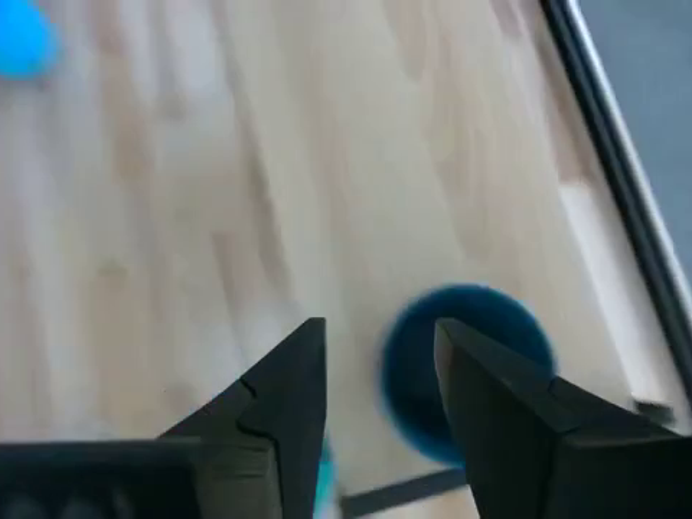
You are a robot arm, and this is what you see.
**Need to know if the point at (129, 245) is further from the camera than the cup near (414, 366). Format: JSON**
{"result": true}

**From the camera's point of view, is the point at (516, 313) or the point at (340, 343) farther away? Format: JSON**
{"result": "point at (340, 343)"}

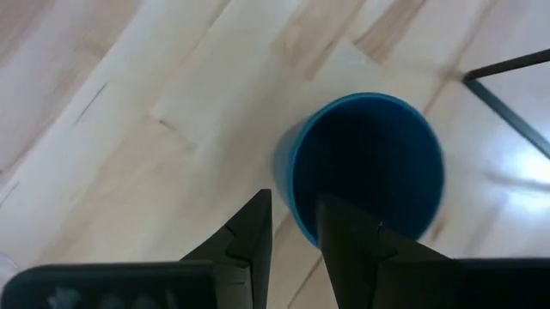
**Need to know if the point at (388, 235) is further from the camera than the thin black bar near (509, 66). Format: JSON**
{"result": false}

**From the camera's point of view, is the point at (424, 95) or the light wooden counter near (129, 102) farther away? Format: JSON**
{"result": "point at (424, 95)"}

